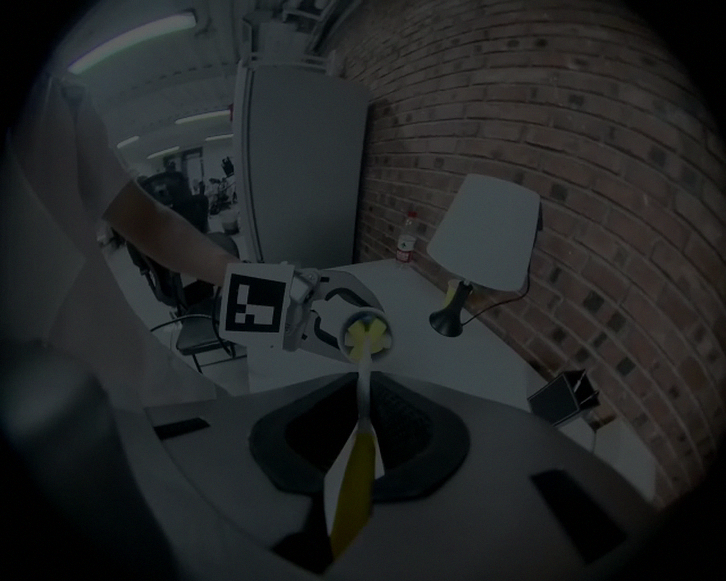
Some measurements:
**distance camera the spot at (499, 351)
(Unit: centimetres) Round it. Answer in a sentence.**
The estimated depth of the spot at (499, 351) from the camera is 38cm.

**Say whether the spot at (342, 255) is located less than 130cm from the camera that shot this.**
yes

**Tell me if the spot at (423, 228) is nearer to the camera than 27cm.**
no

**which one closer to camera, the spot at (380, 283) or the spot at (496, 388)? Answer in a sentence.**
Comparing the spot at (380, 283) with the spot at (496, 388), the nearer to the camera is the spot at (496, 388).

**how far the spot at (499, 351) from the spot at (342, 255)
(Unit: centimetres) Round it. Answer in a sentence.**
The spot at (342, 255) lies at a distance from the spot at (499, 351) of about 84cm.

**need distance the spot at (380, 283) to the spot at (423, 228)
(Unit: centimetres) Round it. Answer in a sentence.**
Measured in 3D, the distance from the spot at (380, 283) to the spot at (423, 228) is 26cm.

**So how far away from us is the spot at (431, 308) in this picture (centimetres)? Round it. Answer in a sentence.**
The spot at (431, 308) is at a depth of 50cm.

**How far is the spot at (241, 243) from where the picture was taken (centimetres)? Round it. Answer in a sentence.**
The estimated depth of the spot at (241, 243) from the camera is 258cm.

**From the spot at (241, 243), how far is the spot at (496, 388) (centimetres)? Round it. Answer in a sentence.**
Taking depth into account, the spot at (241, 243) and the spot at (496, 388) are 351cm apart.

